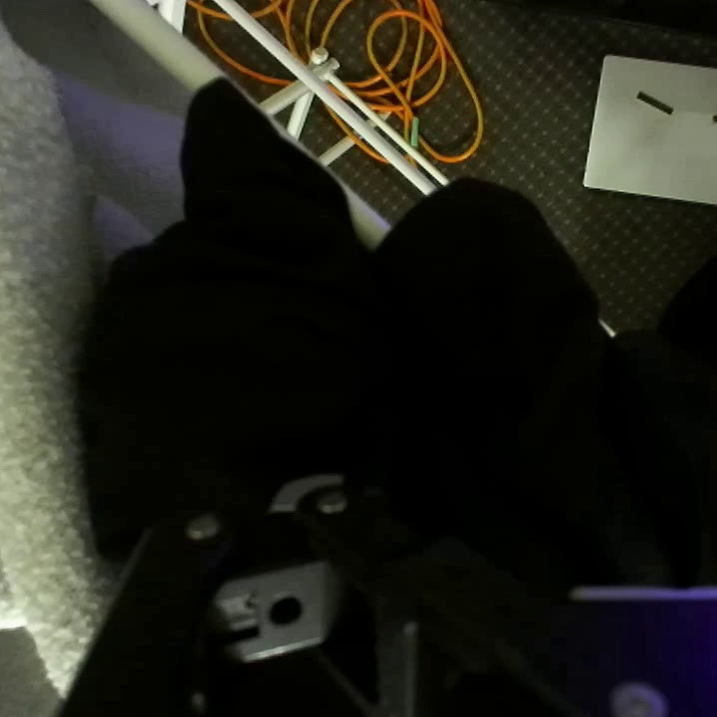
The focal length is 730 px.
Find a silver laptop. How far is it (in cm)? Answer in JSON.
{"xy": [688, 134], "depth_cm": 112.4}
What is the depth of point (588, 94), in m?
1.125
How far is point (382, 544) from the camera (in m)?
0.102
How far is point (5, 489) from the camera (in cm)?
14.9
